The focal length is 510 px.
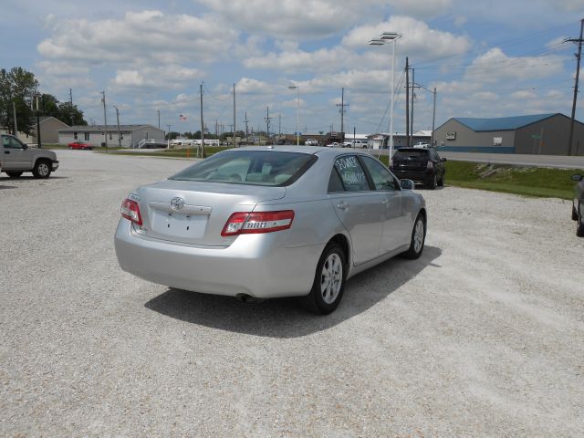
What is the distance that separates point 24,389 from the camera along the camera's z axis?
3318 millimetres

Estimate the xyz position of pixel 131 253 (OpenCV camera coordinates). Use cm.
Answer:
(-144, 31, 459)

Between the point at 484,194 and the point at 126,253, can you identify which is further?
the point at 484,194

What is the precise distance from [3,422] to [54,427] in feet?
1.03

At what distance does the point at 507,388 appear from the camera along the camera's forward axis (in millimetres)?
3533

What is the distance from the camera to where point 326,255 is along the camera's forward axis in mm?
4707

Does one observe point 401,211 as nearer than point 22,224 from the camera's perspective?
Yes

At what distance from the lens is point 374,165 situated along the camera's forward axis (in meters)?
6.43

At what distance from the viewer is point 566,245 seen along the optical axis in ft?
29.6

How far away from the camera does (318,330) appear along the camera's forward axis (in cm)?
451

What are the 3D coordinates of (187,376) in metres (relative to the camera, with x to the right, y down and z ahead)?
(-0.73, 1.09, 3.55)

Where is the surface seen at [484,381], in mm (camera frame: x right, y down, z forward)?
(1359, 1153, 3619)

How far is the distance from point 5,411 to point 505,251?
745 centimetres

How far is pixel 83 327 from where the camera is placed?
444 cm

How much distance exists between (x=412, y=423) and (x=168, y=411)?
1465 millimetres

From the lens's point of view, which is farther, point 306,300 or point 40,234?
point 40,234

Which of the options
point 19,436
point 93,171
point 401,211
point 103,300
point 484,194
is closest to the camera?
point 19,436

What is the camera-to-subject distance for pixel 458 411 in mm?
3195

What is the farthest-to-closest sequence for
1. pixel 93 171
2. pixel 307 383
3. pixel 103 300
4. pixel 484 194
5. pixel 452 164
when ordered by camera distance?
pixel 452 164
pixel 93 171
pixel 484 194
pixel 103 300
pixel 307 383

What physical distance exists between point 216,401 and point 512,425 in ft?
5.92

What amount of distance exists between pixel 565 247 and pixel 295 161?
241 inches

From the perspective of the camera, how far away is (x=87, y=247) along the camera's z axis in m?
7.71

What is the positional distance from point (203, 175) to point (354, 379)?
2.54m
